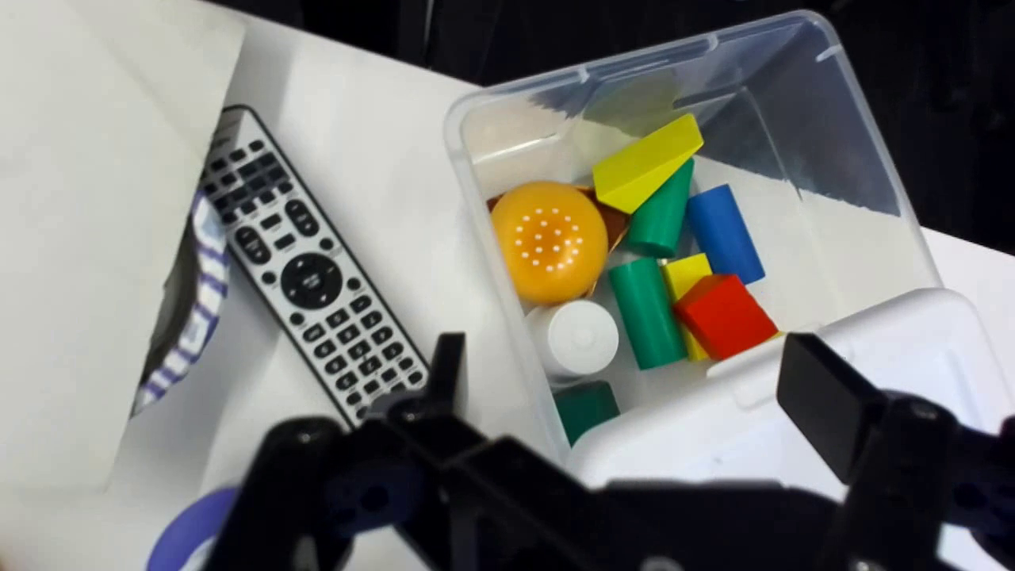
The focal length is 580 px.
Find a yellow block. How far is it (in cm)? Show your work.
Position in the image: (632, 173)
Opposite edges: (597, 198), (701, 137)
Span in the image = √((701 − 597)² + (198 − 137)²) = 121 px
Physical span ≈ 6.7 cm
Depth = focal length × physical span / span in the image = 580 × 6.7 / 121 = 32.1 cm
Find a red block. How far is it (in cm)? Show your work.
Position in the image: (731, 326)
Opposite edges: (696, 339), (751, 295)
Span in the image = √((751 − 696)² + (339 − 295)²) = 70 px
Physical span ≈ 3.7 cm
Depth = focal length × physical span / span in the image = 580 × 3.7 / 70 = 30.7 cm
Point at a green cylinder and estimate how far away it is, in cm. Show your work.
Position in the image: (636, 278)
Opposite edges: (630, 263), (663, 364)
Span in the image = √((663 − 630)² + (364 − 263)²) = 106 px
Physical span ≈ 5.9 cm
Depth = focal length × physical span / span in the image = 580 × 5.9 / 106 = 32.3 cm
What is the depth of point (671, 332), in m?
0.32
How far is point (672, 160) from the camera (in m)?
0.33
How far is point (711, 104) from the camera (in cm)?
33.0
